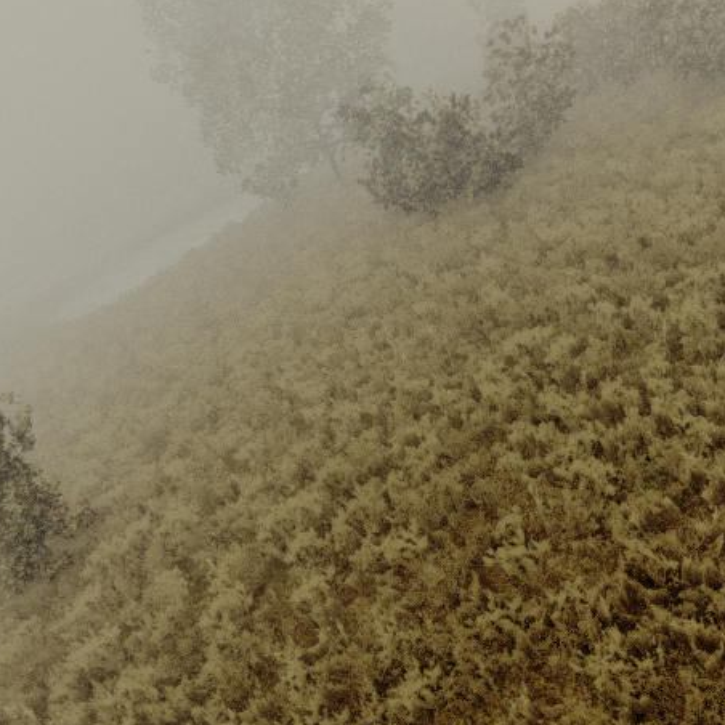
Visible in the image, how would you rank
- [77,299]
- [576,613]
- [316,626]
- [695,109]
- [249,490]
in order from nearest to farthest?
[576,613] < [316,626] < [249,490] < [695,109] < [77,299]

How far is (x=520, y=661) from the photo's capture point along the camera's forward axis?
181 inches

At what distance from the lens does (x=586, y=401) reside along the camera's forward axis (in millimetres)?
6472

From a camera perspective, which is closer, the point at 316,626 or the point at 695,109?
the point at 316,626

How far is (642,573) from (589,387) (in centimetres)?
289

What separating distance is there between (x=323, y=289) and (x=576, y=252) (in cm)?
695

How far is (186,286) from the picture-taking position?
24069 mm

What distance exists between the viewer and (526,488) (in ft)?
20.4

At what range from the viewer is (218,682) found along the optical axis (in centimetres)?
590

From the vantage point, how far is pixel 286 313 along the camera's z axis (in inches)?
581

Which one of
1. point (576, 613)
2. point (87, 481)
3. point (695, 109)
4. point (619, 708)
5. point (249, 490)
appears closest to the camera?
point (619, 708)

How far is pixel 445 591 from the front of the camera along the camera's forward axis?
5470 mm

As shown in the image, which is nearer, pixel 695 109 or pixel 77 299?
pixel 695 109

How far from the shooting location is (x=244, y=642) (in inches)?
236

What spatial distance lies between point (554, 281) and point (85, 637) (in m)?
9.13

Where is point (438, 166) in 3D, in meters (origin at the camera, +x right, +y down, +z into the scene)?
(2.22, -5.66, 14.20)

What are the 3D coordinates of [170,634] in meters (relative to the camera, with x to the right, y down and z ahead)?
(-2.39, 3.44, 7.18)

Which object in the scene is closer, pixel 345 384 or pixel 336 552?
pixel 336 552

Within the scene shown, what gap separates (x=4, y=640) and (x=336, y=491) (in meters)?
5.57

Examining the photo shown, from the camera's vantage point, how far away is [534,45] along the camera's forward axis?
14.0 m

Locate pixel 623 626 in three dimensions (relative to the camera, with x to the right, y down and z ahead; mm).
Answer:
(2350, 2351, 4524)

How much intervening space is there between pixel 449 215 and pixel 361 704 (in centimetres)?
1308

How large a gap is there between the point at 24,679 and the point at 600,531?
7.52 m
